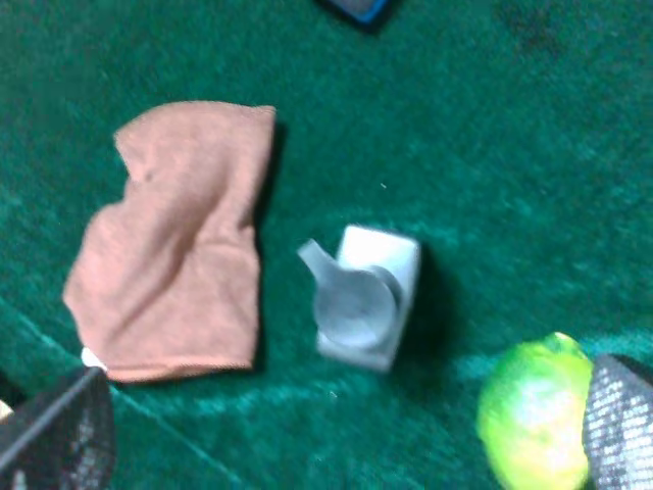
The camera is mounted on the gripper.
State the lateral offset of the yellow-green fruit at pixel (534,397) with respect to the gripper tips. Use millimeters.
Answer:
right: 98
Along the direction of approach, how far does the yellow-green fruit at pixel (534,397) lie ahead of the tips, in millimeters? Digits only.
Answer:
151
